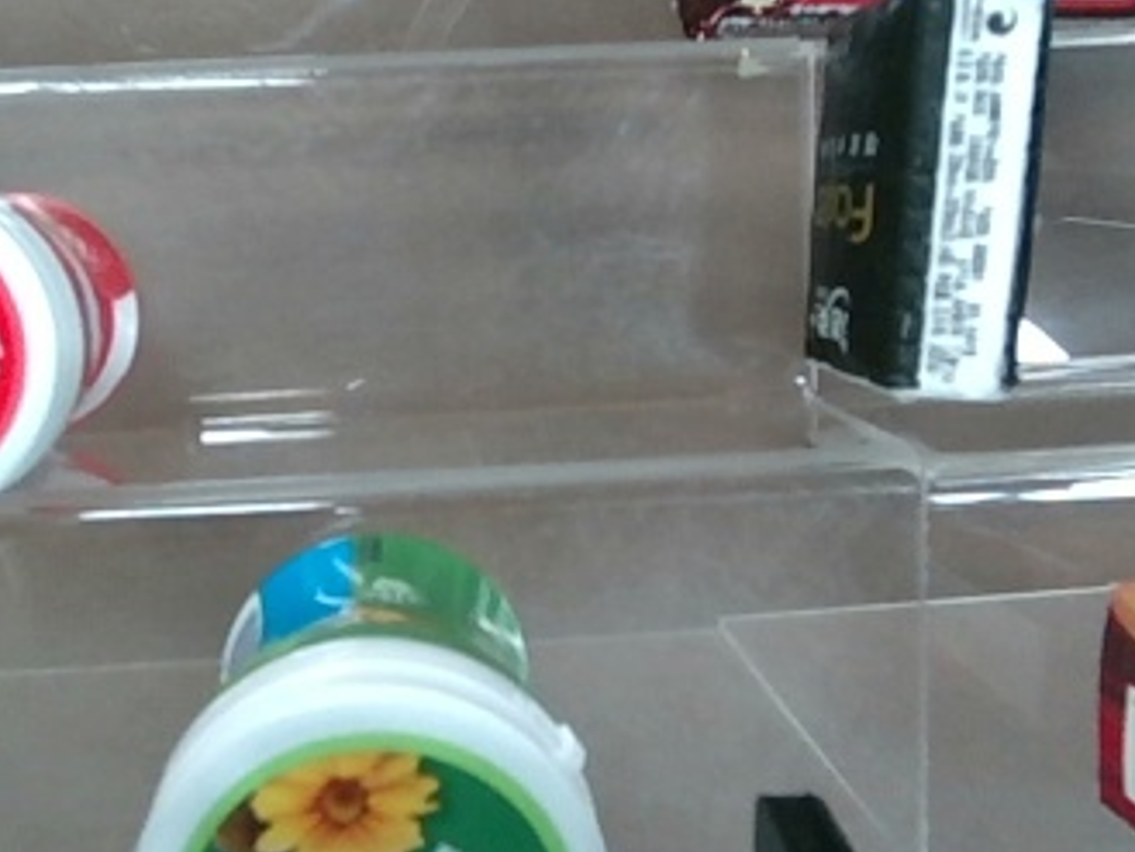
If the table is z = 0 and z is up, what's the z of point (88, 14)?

0.0 centimetres

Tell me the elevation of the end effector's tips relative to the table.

22.2 centimetres

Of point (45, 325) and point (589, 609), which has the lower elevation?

point (589, 609)

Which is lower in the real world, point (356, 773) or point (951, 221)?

point (951, 221)

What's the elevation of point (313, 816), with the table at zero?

23.1 centimetres

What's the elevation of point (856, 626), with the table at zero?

14.4 centimetres

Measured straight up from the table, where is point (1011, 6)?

14.3 centimetres

